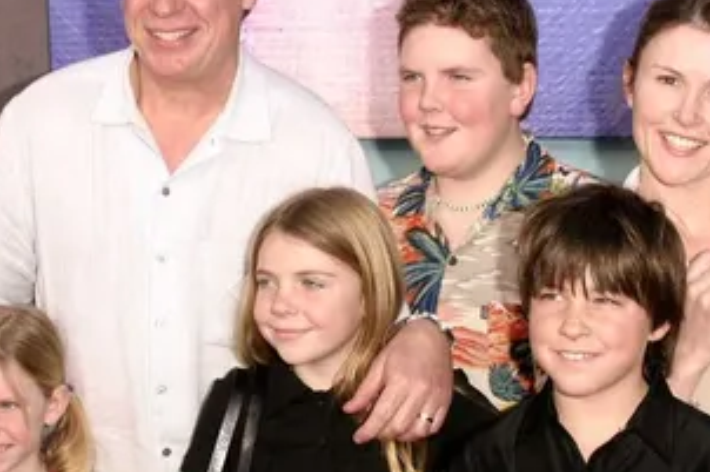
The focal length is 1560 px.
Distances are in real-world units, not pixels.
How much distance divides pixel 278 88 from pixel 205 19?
0.58 ft

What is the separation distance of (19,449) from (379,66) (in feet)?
3.91

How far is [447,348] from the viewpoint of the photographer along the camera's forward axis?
2.04 meters

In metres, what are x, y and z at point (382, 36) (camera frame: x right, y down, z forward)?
(0.05, -0.40, 3.11)

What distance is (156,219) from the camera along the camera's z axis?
233 centimetres

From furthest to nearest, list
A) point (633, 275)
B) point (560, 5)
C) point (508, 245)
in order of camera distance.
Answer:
point (560, 5) > point (508, 245) > point (633, 275)

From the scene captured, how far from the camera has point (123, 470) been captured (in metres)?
2.36

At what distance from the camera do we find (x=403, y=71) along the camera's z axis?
7.37 ft

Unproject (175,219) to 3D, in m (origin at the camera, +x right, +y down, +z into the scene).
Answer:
(-0.27, -0.02, 2.33)

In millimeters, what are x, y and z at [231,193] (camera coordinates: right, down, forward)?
(-183, -62, 2330)

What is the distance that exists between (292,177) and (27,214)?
42 centimetres

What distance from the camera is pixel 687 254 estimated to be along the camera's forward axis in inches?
81.7

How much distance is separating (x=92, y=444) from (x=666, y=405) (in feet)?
3.05

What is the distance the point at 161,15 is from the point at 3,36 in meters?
1.20

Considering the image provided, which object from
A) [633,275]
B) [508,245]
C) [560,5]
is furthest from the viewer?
[560,5]

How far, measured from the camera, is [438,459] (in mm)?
2043

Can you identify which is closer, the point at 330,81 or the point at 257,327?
the point at 257,327

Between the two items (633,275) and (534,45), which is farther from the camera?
(534,45)

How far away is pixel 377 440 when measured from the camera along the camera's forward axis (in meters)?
2.03

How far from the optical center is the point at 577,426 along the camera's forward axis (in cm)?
186

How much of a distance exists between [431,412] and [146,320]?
1.80 feet

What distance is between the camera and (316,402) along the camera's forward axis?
208 centimetres
